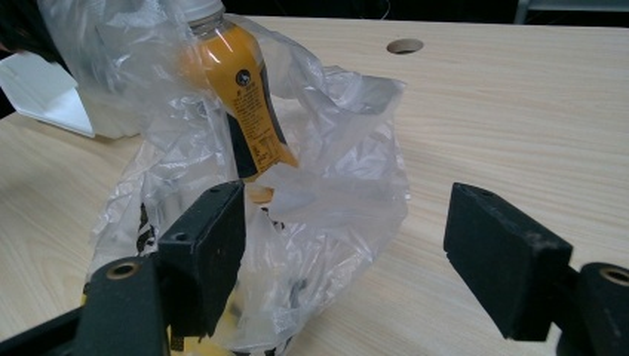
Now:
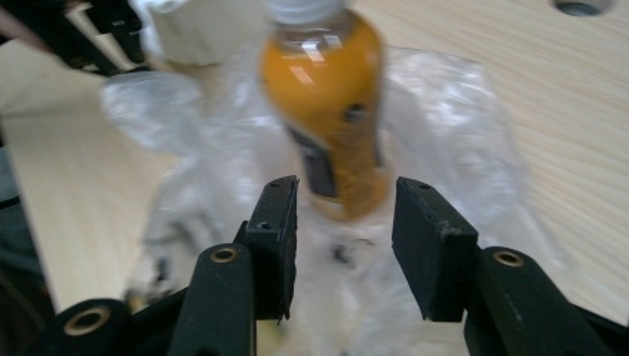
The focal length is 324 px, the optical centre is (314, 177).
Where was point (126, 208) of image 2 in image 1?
[61, 255]
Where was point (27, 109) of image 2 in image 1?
out of view
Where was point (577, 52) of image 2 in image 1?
[409, 71]
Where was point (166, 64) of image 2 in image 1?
[95, 142]
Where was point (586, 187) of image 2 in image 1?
[435, 137]
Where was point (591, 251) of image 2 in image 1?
[449, 171]
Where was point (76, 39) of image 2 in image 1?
moved
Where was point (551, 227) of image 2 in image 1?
[420, 165]
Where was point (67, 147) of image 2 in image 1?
out of view
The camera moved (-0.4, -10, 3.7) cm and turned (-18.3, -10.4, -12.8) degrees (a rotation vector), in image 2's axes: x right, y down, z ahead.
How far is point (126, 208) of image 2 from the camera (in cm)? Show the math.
Same point in image 1: (61, 255)
Lens distortion: small
Corrected for the turn = (61, 255) rotated by (18.3, 10.4, 12.8) degrees = (146, 102)
Parallax in y = 102 - 208 = -106 px
Pixels from centre = 102 - 177 = -75 px
Depth = (focal length · move down - pixels from centre · move ahead) / parallax = (324 · (-10) - (-75) · 3.7) / (-106) = (-3240 - (-277.5)) / (-106) = -2962.5 / (-106) = 27.9 cm
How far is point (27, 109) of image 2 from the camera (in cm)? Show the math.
Same point in image 1: out of view, so can't triangulate
Estimated depth ≈ 38.9 cm
